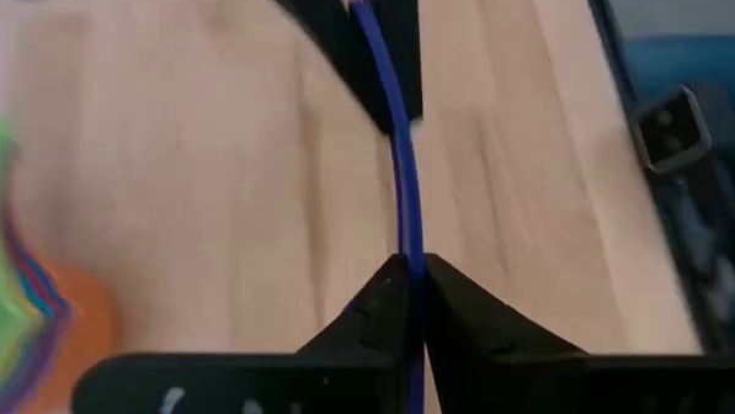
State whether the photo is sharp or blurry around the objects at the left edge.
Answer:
The objects at the left edge are blurry.
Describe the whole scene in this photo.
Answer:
A black gripper is over a pale wooden surface, with a long, thin blue strip running between its fingers. A blurry orange object and some layered, multicoloured pieces are at the left edge. At the right, beyond the edge of the surface, there is blue material and a dark, square-faced object that looks like a watch.
In three-dimensional space, how far apart are the point at (x=569, y=44) and the point at (x=694, y=157)? I need it in centimeters.
Answer:
12.7 centimeters
Say how far the thin blue handle located at (x=401, y=168) is from the point at (x=539, y=97). I need it in centimeters.
Answer:
23.5 centimeters
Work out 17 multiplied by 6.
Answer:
102
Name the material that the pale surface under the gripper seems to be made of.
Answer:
Wood
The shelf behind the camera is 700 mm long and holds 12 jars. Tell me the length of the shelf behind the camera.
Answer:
The shelf is 700 mm long.
